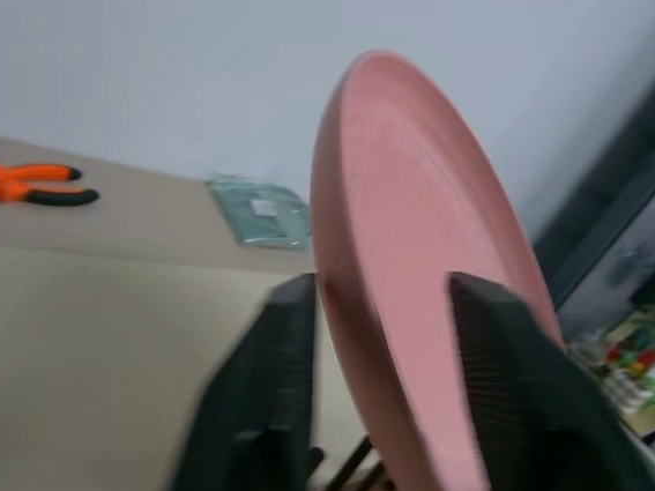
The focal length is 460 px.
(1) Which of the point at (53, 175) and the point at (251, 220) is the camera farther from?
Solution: The point at (251, 220)
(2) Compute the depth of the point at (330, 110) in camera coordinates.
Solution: 12.7 cm
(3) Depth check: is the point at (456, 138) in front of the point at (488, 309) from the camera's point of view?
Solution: No
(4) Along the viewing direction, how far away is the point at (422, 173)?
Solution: 22.9 cm
